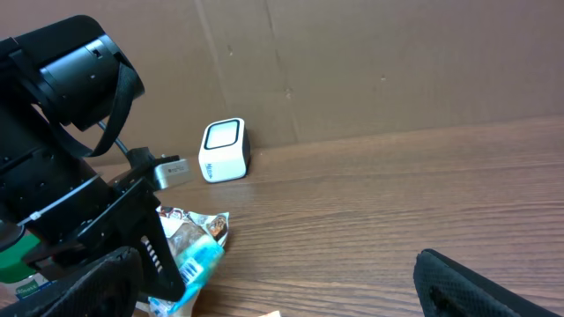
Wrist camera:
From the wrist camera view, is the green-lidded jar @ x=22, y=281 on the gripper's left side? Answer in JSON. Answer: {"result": true}
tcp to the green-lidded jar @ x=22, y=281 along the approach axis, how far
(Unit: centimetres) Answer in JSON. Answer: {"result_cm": 16.1}
